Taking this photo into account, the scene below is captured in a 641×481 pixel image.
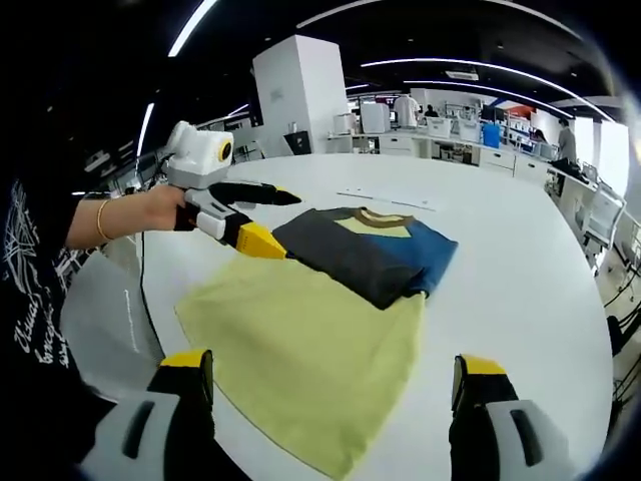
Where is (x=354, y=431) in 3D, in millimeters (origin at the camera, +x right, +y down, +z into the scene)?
(21, 155, 140)

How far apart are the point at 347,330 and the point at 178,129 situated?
11.75 inches

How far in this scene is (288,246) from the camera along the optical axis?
0.385m

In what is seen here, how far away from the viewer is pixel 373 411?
6.04 inches

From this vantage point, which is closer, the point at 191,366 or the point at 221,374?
the point at 191,366

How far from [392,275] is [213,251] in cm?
39.0

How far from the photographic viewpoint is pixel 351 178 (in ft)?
2.315

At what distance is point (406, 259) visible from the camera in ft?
1.026

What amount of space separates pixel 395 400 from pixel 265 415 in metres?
0.126

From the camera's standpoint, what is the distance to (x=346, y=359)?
0.205 metres

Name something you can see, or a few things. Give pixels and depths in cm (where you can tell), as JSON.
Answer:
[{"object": "yellow template", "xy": [310, 366], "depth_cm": 20.3}, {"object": "white bench", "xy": [521, 281]}, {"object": "garment", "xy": [365, 256], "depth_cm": 33.5}]

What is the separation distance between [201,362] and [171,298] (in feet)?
1.130

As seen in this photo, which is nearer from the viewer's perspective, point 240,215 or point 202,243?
point 240,215

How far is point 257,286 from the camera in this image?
0.318 m

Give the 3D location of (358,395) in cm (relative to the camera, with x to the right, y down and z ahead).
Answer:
(2.6, 13.2, 17.0)

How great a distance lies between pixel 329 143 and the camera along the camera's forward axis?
276.8cm

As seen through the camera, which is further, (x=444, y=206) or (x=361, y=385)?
(x=444, y=206)

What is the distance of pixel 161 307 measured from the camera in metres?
0.301
